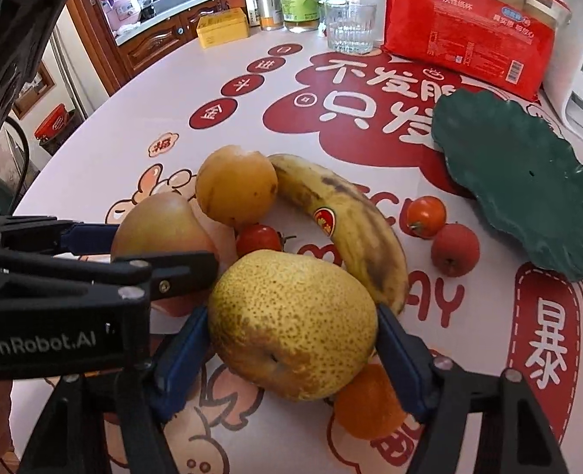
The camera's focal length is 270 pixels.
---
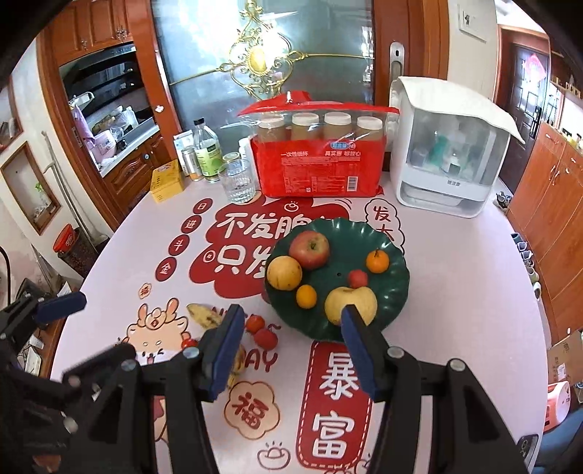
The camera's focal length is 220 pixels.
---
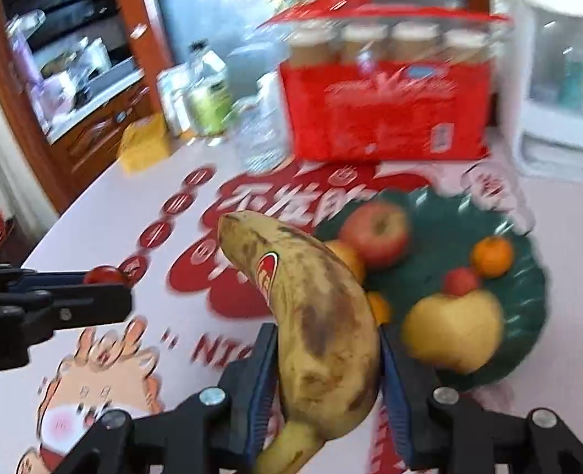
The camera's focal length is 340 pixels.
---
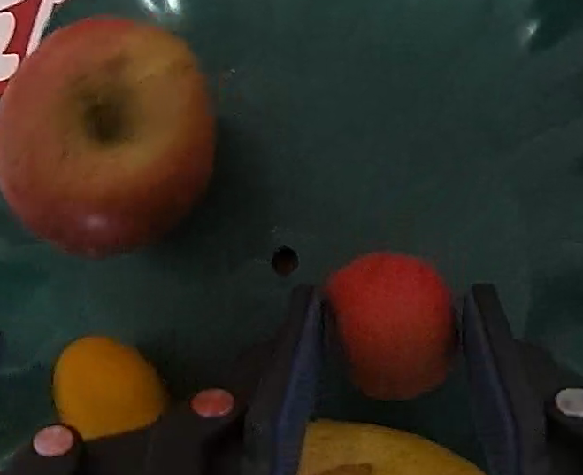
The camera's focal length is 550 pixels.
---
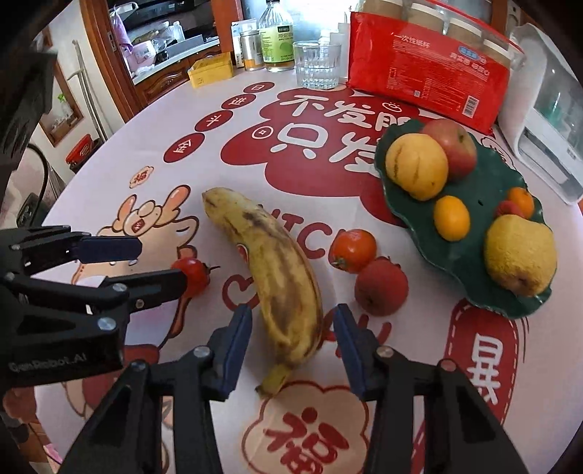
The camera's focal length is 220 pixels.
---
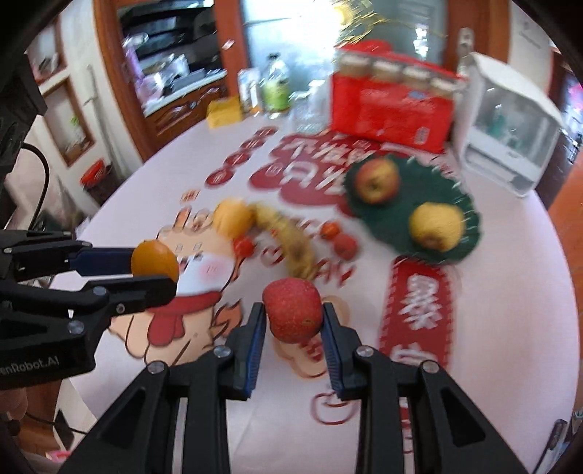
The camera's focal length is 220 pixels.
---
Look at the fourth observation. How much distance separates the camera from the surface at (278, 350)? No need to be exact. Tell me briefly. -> Roughly 10 cm from the viewpoint.
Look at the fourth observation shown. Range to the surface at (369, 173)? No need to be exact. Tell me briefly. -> Somewhere near 15 cm.
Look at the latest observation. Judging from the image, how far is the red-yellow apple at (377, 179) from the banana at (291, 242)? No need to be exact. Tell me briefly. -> That's roughly 15 cm.
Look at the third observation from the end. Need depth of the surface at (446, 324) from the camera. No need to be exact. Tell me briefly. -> Roughly 12 cm from the viewpoint.
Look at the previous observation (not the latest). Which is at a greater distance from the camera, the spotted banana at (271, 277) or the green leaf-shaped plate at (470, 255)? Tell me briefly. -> I'd go with the green leaf-shaped plate.
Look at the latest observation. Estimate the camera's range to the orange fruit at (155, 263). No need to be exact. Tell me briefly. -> It's 11 cm away.
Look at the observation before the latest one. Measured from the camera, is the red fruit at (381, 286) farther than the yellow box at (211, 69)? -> no
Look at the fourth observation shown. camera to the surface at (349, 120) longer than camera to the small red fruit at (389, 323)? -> yes
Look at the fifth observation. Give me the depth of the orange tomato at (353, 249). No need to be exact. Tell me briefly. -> Around 13 cm.
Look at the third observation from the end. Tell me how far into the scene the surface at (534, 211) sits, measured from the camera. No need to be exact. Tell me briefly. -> It's roughly 13 cm from the lens.
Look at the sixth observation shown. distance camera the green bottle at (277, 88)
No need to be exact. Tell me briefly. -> The green bottle at (277, 88) sits about 49 cm away.
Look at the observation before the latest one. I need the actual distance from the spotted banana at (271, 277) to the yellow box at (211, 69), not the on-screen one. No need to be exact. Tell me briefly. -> 51 cm
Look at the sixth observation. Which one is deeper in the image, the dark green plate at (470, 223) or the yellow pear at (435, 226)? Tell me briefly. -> The dark green plate is further away.
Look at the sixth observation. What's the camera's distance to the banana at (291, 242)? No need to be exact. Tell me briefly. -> Maybe 25 cm.
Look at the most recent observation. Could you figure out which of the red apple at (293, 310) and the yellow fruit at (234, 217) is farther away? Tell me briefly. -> The more distant is the yellow fruit.
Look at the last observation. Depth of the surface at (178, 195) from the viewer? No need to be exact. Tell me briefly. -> The depth is 38 cm.
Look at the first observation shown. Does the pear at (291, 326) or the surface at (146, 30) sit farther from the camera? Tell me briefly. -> The surface at (146, 30) is more distant.
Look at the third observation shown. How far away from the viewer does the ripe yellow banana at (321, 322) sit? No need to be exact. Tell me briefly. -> Depth: 9 cm.
